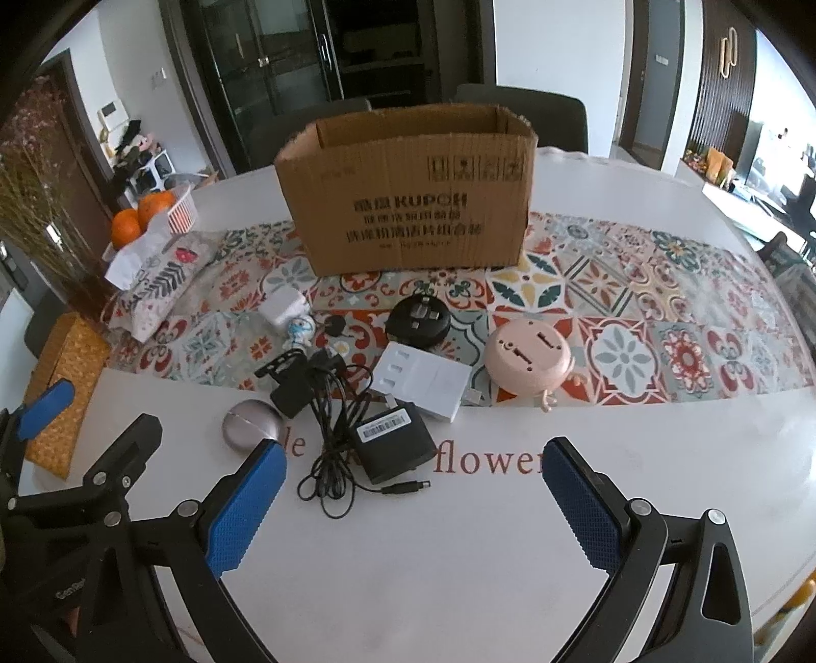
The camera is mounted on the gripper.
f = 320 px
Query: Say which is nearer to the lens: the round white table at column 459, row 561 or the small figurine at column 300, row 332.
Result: The round white table.
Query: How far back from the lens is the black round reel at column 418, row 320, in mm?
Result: Approximately 270 millimetres.
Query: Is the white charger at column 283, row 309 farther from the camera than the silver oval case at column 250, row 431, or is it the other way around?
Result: The white charger.
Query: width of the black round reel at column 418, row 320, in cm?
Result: Approximately 5.5 centimetres.
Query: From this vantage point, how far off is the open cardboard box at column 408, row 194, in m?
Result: Approximately 0.250 metres.
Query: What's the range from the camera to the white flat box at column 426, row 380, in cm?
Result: Approximately 24.9 centimetres.
